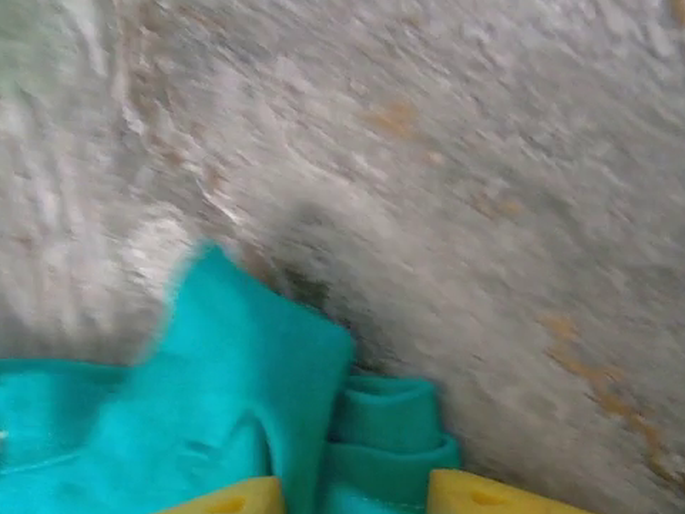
I want to know how far pixel (356, 326) is from pixel (661, 476). Use cm. Leave out the unit.
5.5

Out of pixel (114, 151) and pixel (417, 154), which one is the farther away?
pixel (114, 151)

how far is pixel (460, 167) from pixel (417, 154) in real life
Use cm. Leave out the unit.
0.9

Is pixel (460, 167) at less than 4.3 cm from the camera?
Nope.

From where the camera sits, does pixel (175, 276) lie nearer than pixel (514, 430)?
Nope.

depth from camera for pixel (356, 326)
Use cm. Leave out the unit.
10.6

Let me know the depth of pixel (661, 476). Use cm. Leave out the unit.
7.4

